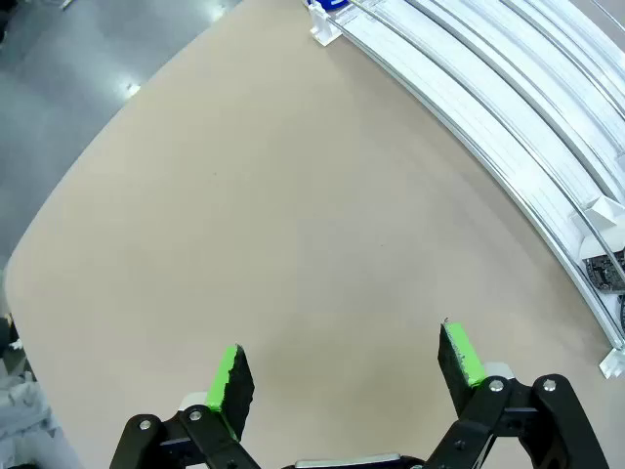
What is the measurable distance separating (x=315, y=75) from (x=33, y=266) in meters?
0.374

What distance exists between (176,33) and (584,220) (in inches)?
71.21

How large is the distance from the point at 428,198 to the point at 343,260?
0.247 ft

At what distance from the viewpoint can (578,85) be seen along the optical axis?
0.218m

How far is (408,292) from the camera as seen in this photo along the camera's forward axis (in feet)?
0.783

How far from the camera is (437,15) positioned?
25.0 cm

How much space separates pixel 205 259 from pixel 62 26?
272.9 cm

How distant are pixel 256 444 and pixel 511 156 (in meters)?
0.295

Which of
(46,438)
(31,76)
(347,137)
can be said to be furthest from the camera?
(31,76)

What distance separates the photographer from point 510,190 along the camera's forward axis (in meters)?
0.222

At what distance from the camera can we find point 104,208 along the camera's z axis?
0.997ft

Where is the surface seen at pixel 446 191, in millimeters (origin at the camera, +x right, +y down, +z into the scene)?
(97, -34, 240)

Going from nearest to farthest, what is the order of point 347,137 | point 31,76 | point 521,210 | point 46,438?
point 521,210 < point 347,137 < point 46,438 < point 31,76

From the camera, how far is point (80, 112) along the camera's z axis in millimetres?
1524

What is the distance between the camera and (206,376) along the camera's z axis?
263 mm

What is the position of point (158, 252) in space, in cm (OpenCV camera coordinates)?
(-13.1, 1.2, 28.4)

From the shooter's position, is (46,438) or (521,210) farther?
(46,438)

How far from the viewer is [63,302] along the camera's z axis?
0.306 metres

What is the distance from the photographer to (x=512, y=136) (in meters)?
0.228

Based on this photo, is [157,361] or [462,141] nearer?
[462,141]

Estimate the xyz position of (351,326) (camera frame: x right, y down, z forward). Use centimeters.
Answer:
(2.8, 6.2, 24.5)

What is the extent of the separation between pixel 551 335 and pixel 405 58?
0.242 meters

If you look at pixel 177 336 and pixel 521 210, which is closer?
pixel 521 210
